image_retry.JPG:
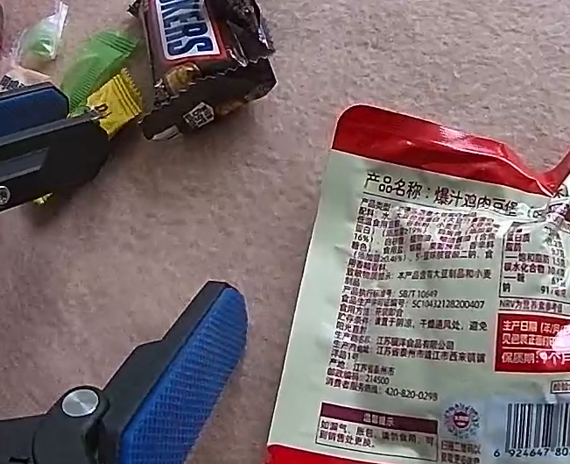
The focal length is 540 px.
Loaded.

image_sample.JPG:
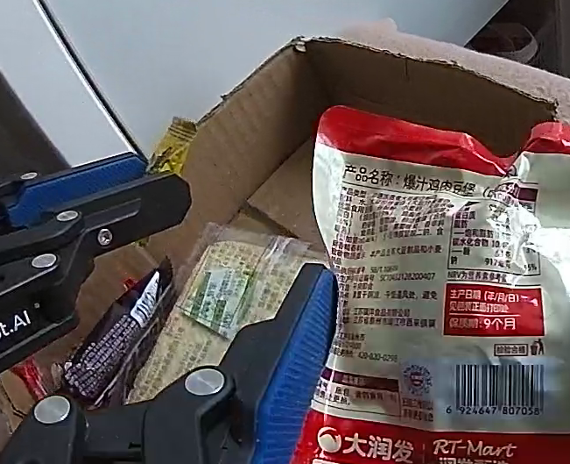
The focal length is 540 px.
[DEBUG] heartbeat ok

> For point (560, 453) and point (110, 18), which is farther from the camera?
point (110, 18)
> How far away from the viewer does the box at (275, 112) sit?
305 mm
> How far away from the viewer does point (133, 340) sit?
229 mm
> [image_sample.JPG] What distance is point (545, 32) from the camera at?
706 mm
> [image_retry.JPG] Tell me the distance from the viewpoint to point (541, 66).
130 mm
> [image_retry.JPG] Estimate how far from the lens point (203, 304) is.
115 mm
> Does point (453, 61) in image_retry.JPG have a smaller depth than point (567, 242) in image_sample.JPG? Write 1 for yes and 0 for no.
0
